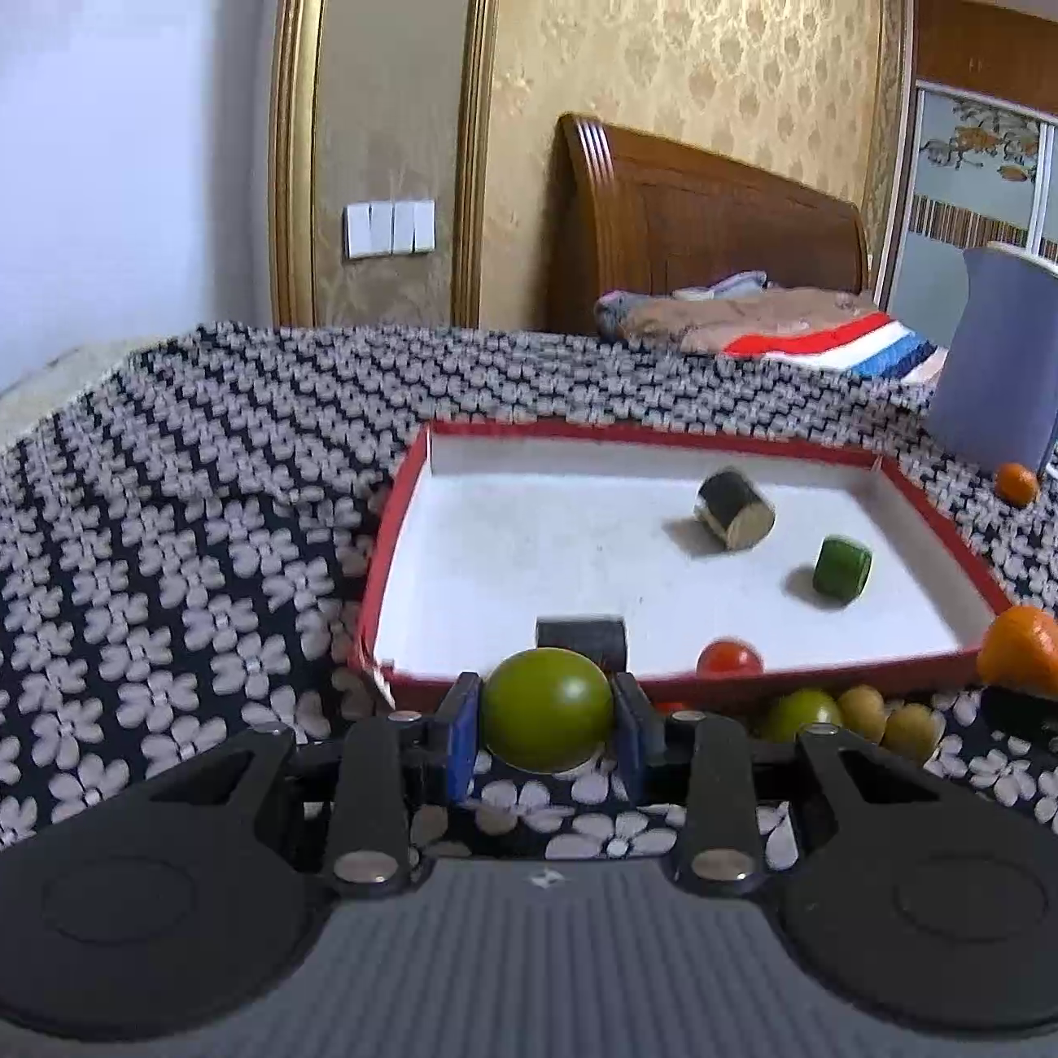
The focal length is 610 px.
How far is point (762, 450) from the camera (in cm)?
37.9
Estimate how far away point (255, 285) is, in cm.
87.5
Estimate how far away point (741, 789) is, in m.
0.077
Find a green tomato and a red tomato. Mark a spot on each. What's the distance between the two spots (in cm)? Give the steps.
Green tomato: pixel (547, 710), depth ~ 13.3 cm
Red tomato: pixel (731, 654), depth ~ 23.4 cm
Gap in the image plane ~ 7.5 cm
Depth gap = 23.4 - 13.3 = 10.1 cm
Straight-line distance = sqrt(gap in the image plane**2 + depth gap**2) = sqrt(7.5**2 + 10.1**2) = 12.6 cm
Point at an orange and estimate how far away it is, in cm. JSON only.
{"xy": [1029, 650], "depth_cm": 15.8}
